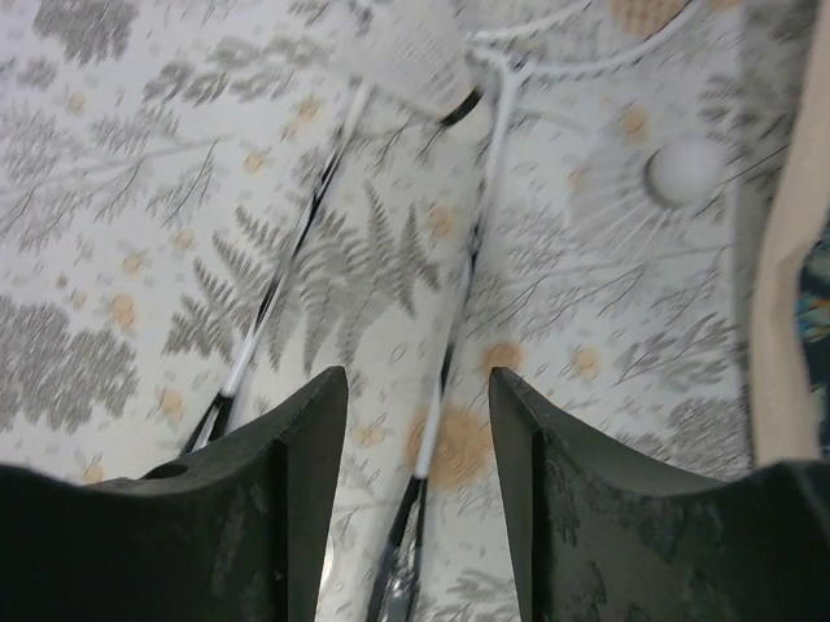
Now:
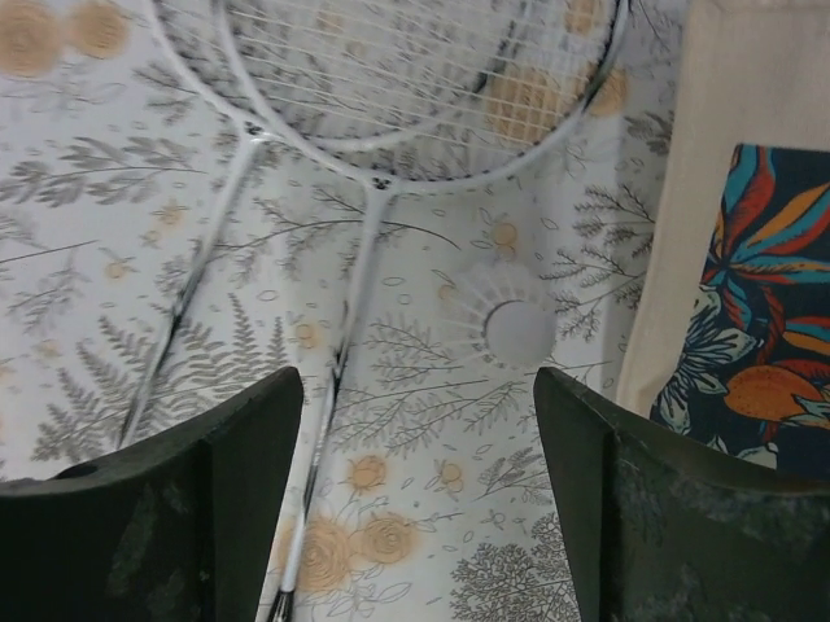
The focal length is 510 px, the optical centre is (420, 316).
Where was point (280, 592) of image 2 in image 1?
[414, 480]
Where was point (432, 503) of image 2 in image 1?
[567, 390]
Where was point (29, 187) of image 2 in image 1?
[174, 86]
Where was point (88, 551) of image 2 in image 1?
on the gripper
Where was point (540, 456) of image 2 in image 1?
[674, 341]
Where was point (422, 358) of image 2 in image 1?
[553, 243]
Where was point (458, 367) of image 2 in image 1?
[589, 252]
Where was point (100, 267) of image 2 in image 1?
[239, 160]
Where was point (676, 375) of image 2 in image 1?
[822, 237]
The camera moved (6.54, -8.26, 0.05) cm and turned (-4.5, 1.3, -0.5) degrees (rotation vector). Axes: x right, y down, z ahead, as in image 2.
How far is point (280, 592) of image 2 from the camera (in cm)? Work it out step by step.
Match in image 1: (414, 480)
Lens distortion: small
With the camera's turn undone = (414, 480) rotated by (4.5, -1.3, 0.5) degrees = (401, 437)
Disparity in y = 437 - 592 = -155 px
Pixels from centre = 437 - 316 = 121 px
Depth = (focal length · move down - pixels from centre · move ahead) / disparity = (510 · (-8.26) - 121 · 0.05) / (-155) = (-4212.6 - 6.05) / (-155) = -4218.65 / (-155) = 27.2 cm
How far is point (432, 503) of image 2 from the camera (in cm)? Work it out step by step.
Match in image 1: (567, 390)
Lens distortion: small
With the camera's turn undone = (567, 390) rotated by (4.5, -1.3, 0.5) degrees = (553, 350)
Disparity in y = 350 - 503 = -153 px
Pixels from centre = 350 - 316 = 34 px
Depth = (focal length · move down - pixels from centre · move ahead) / disparity = (510 · (-8.26) - 34 · 0.05) / (-153) = (-4212.6 - 1.7) / (-153) = -4214.3 / (-153) = 27.5 cm
